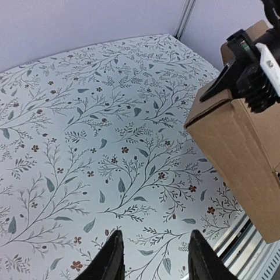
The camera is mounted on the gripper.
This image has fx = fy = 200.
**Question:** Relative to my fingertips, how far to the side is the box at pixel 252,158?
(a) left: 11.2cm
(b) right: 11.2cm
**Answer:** (b)

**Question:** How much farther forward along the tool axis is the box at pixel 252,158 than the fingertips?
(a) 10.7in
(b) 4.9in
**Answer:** (b)

